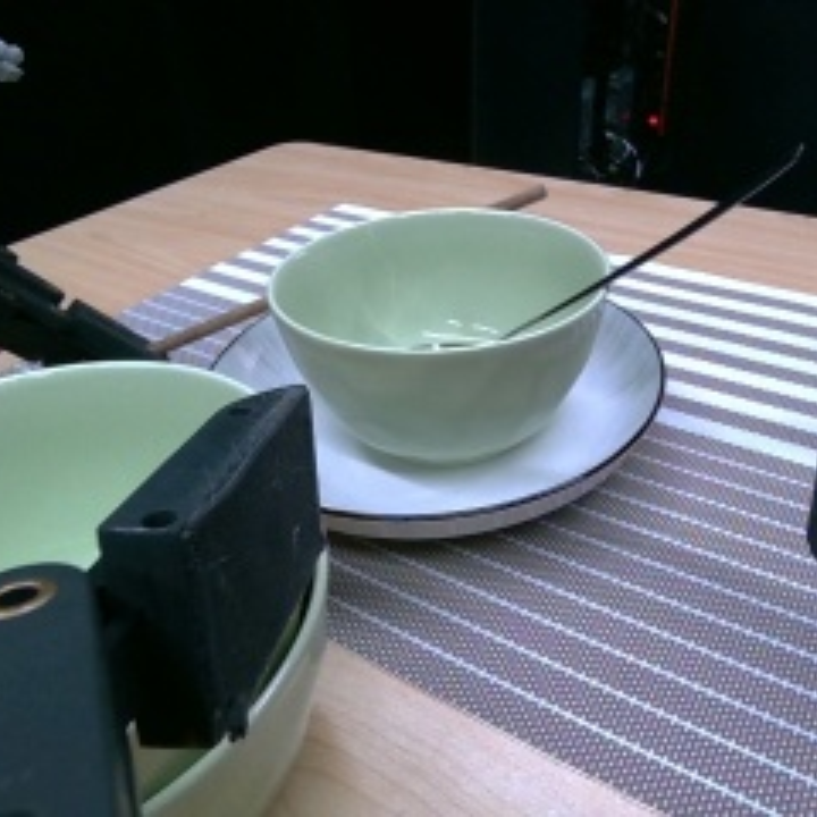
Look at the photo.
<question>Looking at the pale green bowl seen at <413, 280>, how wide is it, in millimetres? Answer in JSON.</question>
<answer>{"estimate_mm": 99}</answer>
